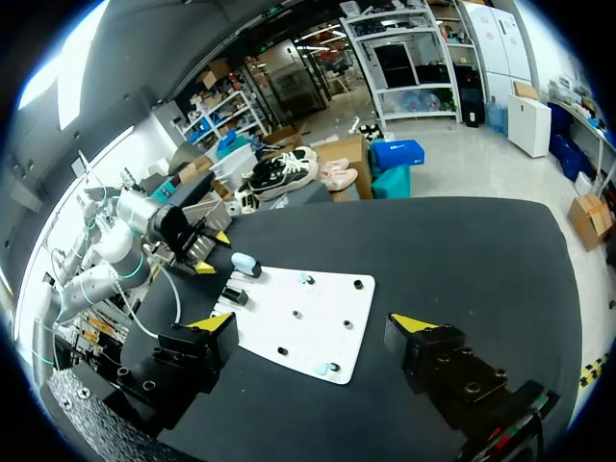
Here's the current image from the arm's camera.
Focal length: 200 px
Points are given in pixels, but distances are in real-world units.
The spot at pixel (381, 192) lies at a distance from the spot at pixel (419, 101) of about 7.3 feet.
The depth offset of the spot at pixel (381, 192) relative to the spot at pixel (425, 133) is -2.8 feet.
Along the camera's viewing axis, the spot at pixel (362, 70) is 7.3 feet out.
